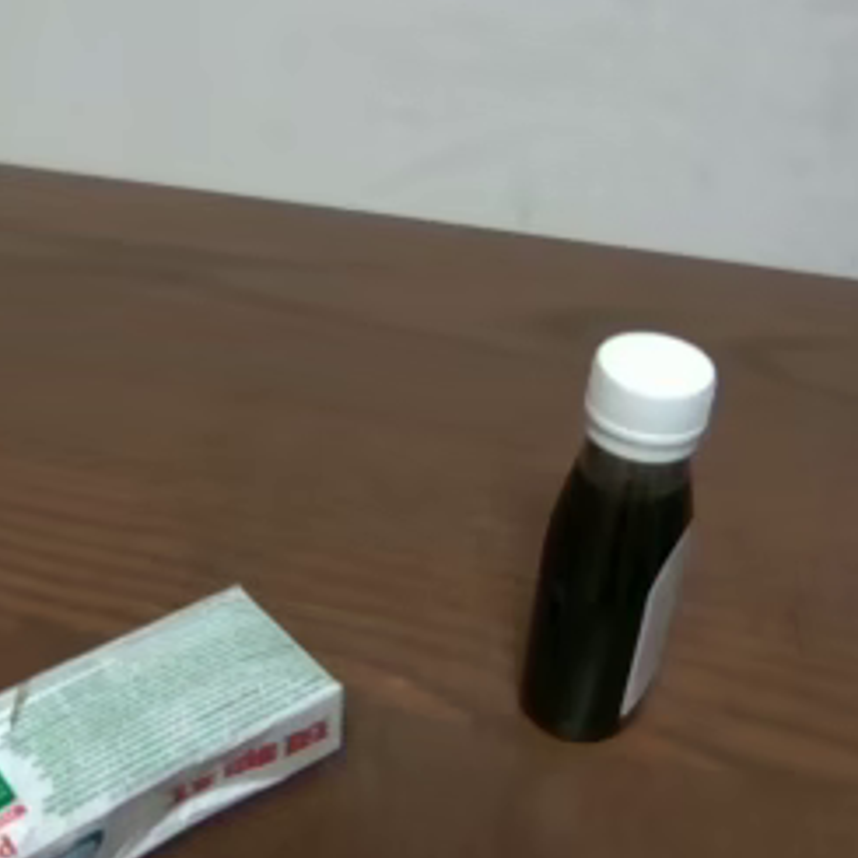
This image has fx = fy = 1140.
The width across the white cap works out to 29mm.
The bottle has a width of 34mm.
